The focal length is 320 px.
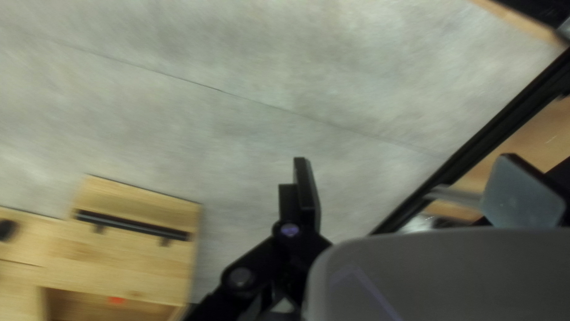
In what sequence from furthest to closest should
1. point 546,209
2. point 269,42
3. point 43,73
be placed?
point 43,73
point 269,42
point 546,209

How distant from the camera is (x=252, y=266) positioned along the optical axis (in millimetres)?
99

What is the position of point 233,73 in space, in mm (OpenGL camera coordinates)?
(-50, 90, -325)

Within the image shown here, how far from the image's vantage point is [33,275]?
17.14 inches

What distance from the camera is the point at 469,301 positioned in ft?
0.215

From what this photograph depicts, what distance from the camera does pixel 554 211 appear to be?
4.53 inches

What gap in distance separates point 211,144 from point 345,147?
0.168 m

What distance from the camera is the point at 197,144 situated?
400 mm

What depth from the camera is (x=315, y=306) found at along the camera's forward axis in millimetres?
70

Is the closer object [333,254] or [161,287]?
[333,254]

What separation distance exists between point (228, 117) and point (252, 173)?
10.0 cm

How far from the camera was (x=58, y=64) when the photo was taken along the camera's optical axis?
31.9 centimetres

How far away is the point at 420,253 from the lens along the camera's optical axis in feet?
0.251

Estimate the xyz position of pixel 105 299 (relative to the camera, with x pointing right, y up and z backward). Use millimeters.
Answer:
(-270, -208, -485)

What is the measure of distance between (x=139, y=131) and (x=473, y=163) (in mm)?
410

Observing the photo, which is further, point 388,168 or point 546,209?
point 388,168

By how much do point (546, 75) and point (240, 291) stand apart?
1.225ft

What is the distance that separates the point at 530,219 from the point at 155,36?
12.12 inches

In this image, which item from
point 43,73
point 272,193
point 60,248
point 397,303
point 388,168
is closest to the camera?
point 397,303

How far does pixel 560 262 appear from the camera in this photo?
7.3cm

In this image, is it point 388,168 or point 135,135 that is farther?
point 388,168

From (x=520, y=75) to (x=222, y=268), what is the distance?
1.906ft

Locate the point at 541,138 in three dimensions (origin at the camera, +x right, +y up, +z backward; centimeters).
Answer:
(31.1, 3.0, -38.4)
